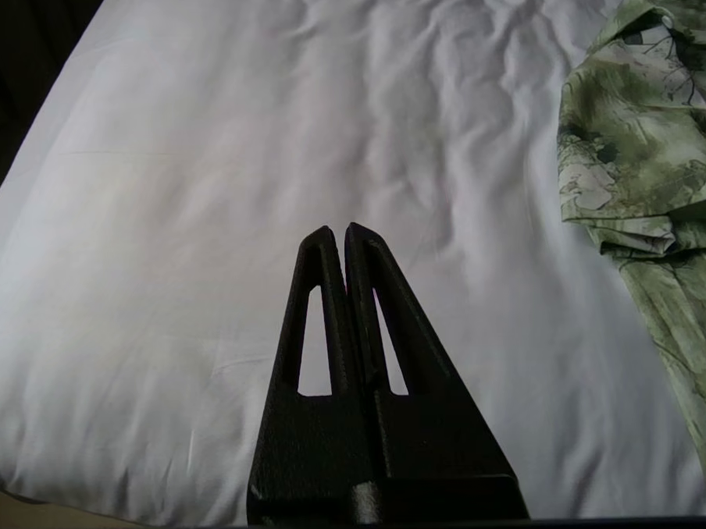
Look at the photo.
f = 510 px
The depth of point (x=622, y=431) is 29cm.
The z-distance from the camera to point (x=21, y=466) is 27cm.
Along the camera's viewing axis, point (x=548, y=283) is 34cm out.
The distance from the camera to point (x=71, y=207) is 34cm.
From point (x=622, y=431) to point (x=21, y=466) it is 34cm.
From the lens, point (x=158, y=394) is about 28cm away.
